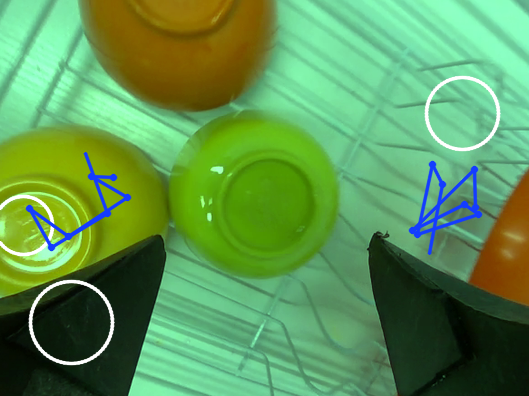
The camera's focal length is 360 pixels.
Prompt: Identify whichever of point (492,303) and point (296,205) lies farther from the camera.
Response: point (296,205)

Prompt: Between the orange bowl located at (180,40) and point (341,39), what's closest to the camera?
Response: the orange bowl located at (180,40)

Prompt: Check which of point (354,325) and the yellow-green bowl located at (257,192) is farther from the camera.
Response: point (354,325)

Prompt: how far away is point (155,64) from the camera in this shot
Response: ~7.3 inches

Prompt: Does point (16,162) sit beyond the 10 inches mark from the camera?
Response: nope

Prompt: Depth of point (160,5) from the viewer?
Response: ~6.7 inches

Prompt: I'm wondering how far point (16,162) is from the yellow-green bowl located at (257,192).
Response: ~4.6 inches

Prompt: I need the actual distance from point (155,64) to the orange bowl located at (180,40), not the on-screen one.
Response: ~0.7 inches

